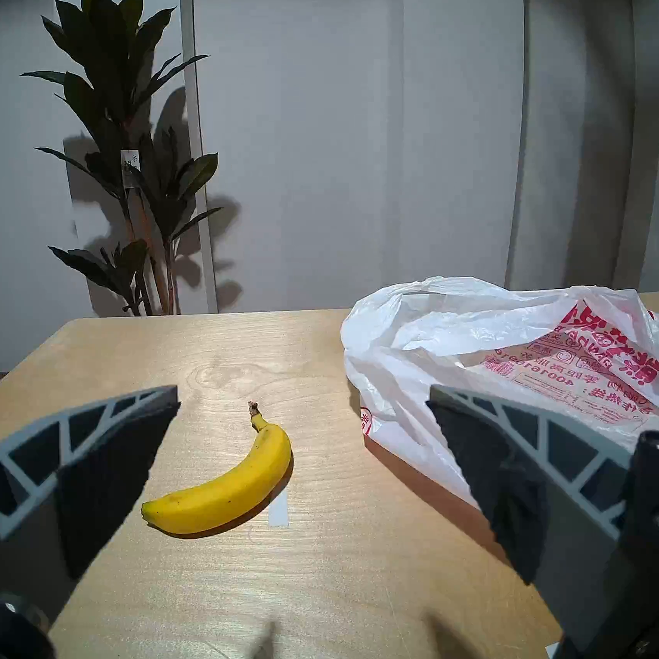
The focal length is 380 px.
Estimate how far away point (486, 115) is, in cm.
141.1
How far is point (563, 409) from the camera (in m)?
0.350
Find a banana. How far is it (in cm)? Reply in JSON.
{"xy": [222, 485], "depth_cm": 25.5}
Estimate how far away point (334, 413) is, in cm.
36.6
